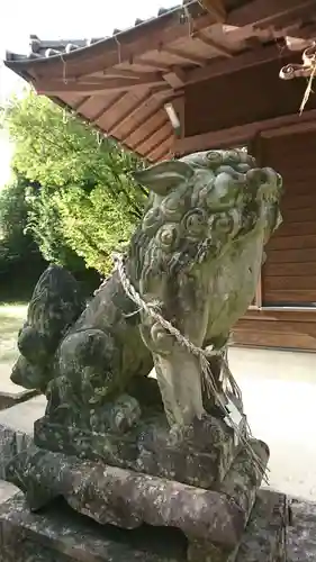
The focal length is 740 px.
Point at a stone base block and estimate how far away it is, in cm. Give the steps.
Location: (151, 447)
Edge pixels: (34, 436), (234, 454)
Apparent span = sqrt((234 - 34)^2 + (454 - 436)^2) = 201 px
Actual span: about 52.6 cm
Depth = focal length * actual span / apparent span = 740 * 52.6 / 201 = 193.7 cm
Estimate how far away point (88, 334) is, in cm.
201.5
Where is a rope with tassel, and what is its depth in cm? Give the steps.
Location: (196, 351)
Edge pixels: (115, 254), (265, 481)
Apparent span = sqrt((265 - 115)^2 + (481 - 254)^2) = 272 px
Actual span: about 72.0 cm
Depth = focal length * actual span / apparent span = 740 * 72.0 / 272 = 195.9 cm
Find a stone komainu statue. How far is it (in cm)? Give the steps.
Location: (170, 274)
Edge pixels: (55, 420), (262, 169)
Apparent span = sqrt((262 - 55)^2 + (420 - 169)^2) = 325 px
Actual span: about 85.5 cm
Depth = focal length * actual span / apparent span = 740 * 85.5 / 325 = 194.7 cm
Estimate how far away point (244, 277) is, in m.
1.94
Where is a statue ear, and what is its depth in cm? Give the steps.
Location: (164, 175)
Edge pixels: (137, 181), (192, 170)
Apparent span = sqrt((192 - 137)^2 + (181 - 170)^2) = 56 px
Actual span: about 14.6 cm
Depth = focal length * actual span / apparent span = 740 * 14.6 / 56 = 192.9 cm
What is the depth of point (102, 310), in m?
2.06
